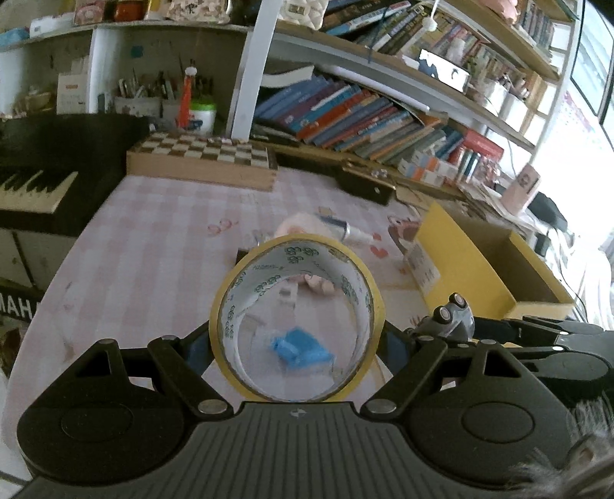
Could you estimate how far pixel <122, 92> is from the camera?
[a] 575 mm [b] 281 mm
a

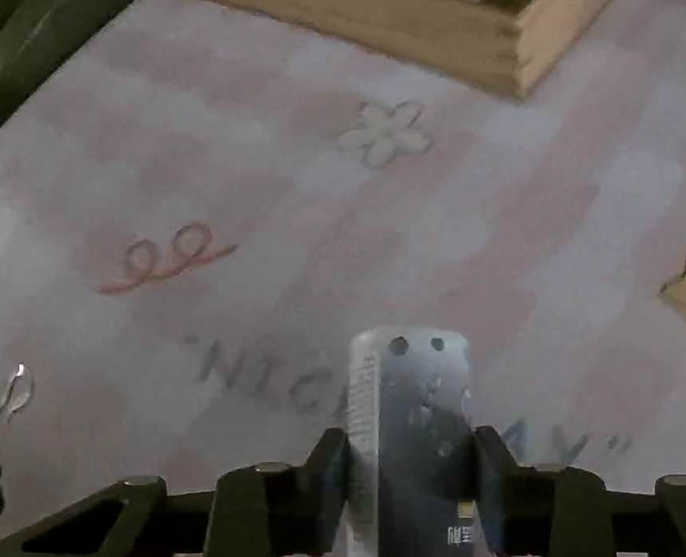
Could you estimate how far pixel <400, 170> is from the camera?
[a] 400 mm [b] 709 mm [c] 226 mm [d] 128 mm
c

